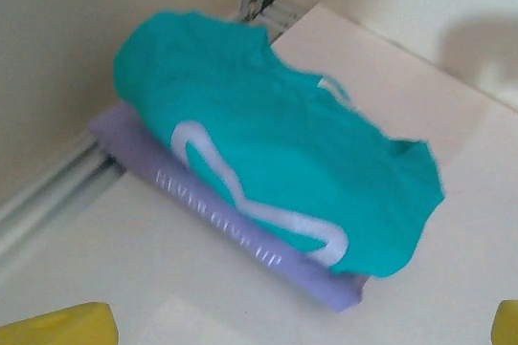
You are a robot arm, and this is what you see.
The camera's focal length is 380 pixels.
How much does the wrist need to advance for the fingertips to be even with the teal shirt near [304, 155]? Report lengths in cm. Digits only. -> 15.1
